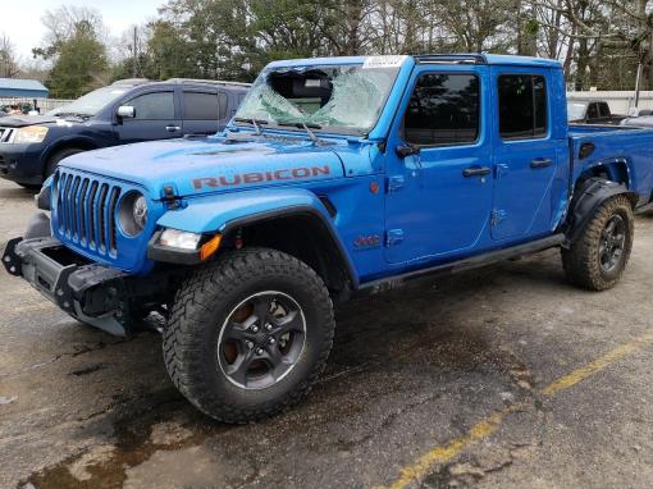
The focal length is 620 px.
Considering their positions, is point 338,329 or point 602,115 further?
point 602,115

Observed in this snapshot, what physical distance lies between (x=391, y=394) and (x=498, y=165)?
1753mm

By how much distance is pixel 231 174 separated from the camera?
10.1 ft

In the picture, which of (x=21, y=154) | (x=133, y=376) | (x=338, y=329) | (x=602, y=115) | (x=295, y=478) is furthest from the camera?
(x=602, y=115)

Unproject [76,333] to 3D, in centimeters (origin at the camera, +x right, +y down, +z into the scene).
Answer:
(-176, 63, 439)

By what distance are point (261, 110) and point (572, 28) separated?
1006 inches

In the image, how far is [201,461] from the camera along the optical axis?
9.43 feet

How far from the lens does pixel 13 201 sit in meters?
9.72

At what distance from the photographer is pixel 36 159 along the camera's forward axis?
9.28 m

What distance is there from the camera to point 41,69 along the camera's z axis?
3059 inches

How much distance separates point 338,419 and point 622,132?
13.0 ft

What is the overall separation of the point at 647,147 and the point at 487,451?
13.6 feet

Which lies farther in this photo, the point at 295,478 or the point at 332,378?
the point at 332,378

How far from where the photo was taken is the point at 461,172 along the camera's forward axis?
3.98 m

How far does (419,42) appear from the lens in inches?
1109

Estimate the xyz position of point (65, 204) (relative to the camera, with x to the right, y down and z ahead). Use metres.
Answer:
(-1.48, -0.23, 3.55)

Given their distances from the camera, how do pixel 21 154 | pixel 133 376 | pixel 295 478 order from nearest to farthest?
1. pixel 295 478
2. pixel 133 376
3. pixel 21 154

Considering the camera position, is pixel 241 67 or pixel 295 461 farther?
pixel 241 67

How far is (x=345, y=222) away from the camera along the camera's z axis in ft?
11.3

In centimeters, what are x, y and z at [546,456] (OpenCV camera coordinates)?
(103, 100, 294)

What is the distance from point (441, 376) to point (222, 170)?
1.82m

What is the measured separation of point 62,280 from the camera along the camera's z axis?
3012mm

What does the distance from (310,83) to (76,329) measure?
7.86 ft
